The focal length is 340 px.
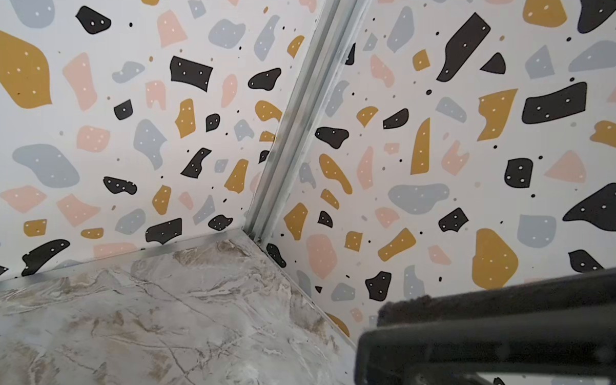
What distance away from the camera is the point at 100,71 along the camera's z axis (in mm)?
287

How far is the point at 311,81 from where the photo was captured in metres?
0.481

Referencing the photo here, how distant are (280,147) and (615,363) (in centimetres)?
46.5

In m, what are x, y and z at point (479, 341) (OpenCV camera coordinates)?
(0.037, 0.032, 0.084)

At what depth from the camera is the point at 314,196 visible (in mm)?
527

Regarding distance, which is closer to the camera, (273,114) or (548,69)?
(548,69)

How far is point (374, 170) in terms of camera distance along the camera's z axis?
47.5 cm

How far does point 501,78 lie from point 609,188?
0.129m

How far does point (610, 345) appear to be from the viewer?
0.236 feet

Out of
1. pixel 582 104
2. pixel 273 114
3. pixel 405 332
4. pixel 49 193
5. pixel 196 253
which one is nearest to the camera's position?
pixel 405 332

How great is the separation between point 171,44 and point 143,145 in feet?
0.325

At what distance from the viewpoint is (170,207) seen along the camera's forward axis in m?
0.426

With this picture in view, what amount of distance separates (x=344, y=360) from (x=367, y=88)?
31.0cm

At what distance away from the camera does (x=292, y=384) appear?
13.20 inches

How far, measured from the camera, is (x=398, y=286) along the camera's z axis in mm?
467

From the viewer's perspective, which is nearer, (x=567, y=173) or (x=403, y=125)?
(x=567, y=173)

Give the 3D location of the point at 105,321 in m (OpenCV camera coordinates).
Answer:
(-0.196, 0.116, 0.290)

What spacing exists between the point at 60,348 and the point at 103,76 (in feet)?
0.759

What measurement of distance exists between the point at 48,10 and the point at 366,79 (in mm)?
349

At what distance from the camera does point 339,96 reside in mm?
493

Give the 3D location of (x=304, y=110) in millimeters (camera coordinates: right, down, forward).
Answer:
(-10, -102, 495)

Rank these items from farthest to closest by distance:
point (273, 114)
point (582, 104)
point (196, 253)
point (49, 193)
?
point (273, 114)
point (196, 253)
point (582, 104)
point (49, 193)

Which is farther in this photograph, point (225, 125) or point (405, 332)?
point (225, 125)
